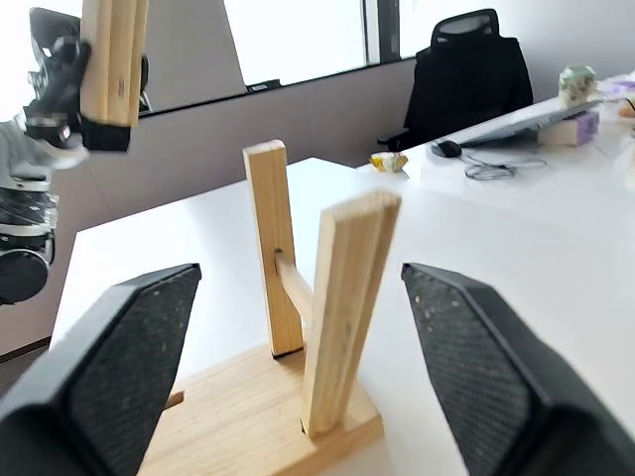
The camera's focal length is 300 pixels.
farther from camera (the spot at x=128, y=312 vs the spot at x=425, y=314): The spot at x=425, y=314
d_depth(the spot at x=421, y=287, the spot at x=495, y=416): 33mm
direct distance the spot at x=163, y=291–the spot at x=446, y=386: 75mm
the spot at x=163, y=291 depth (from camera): 78mm
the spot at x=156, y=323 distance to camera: 74mm
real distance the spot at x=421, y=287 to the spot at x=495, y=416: 39mm
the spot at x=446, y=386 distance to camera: 75mm
